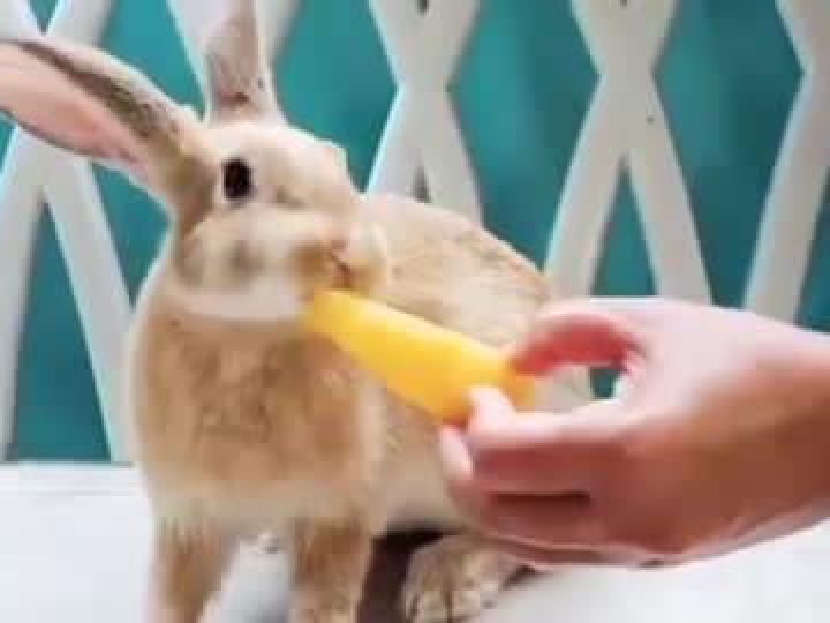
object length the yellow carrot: 8 cm
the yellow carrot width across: 3 cm
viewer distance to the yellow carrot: 130 cm
